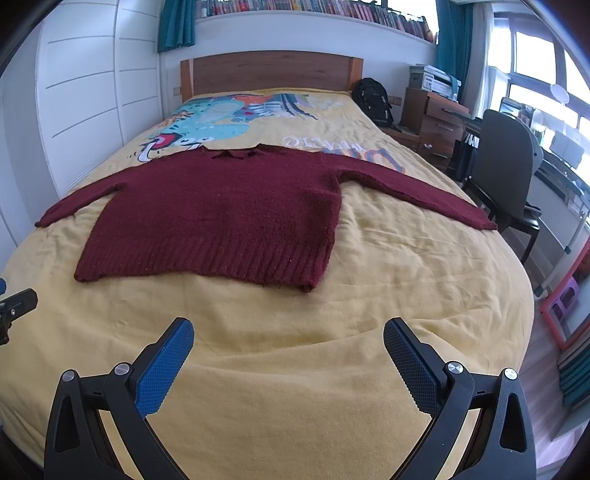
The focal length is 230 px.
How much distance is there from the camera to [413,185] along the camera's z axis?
0.470 metres

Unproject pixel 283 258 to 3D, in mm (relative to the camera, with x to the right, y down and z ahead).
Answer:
(-9, 9, 287)

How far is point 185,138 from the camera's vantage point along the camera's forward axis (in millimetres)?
733

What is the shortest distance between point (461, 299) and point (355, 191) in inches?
11.12

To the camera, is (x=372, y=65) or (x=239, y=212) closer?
(x=239, y=212)

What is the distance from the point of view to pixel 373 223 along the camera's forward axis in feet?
1.181

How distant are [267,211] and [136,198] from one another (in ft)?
0.964

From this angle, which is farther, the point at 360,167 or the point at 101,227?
the point at 360,167

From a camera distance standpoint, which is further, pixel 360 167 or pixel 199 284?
pixel 360 167

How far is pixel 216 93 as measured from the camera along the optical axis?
1530mm

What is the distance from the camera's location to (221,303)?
24.5cm

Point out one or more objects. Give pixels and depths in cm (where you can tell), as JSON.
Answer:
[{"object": "grey chair", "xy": [505, 163]}, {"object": "wooden headboard", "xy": [269, 72], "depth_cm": 143.8}, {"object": "black backpack", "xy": [372, 100], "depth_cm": 142.5}]

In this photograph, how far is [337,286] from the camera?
26.8 centimetres

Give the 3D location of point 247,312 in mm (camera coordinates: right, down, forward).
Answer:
(-48, 66, 240)

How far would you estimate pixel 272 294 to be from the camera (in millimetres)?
257

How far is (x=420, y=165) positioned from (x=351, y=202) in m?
0.444

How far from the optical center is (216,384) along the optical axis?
171 mm

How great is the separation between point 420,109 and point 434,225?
166.2 cm
